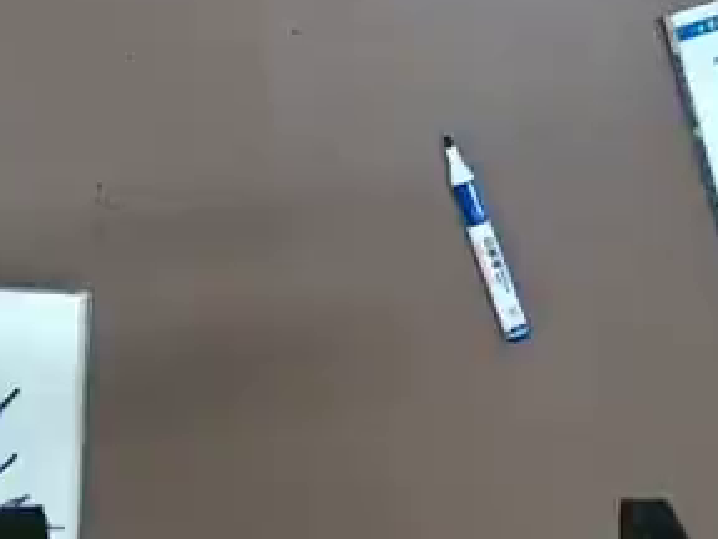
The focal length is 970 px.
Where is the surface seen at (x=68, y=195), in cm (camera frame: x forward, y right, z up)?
(61.1, -18.2, 4.7)

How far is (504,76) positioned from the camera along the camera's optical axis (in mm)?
596

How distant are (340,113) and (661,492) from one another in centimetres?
32.4

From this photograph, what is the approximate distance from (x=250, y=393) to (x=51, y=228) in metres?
0.163

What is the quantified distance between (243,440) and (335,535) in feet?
0.285

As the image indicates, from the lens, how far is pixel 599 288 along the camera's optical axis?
2.028ft

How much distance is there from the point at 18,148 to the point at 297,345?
214mm

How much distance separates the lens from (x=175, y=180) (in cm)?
60.9

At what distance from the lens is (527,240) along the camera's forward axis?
24.15 inches

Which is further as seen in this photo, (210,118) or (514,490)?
(514,490)

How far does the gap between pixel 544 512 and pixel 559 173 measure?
222 mm

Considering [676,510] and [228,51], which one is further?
[676,510]

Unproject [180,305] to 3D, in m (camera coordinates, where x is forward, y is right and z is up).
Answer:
(0.622, -0.112, -0.021)

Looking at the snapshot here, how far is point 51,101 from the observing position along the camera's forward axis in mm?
601

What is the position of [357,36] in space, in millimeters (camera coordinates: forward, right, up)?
(592, -1, 146)

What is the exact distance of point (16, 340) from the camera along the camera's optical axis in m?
0.619

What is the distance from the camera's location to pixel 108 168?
60.8cm

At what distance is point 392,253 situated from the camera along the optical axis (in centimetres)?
61.6

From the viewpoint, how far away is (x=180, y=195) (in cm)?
61.0

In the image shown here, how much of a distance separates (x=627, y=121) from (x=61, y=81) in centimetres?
35.6

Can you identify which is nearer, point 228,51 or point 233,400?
point 228,51
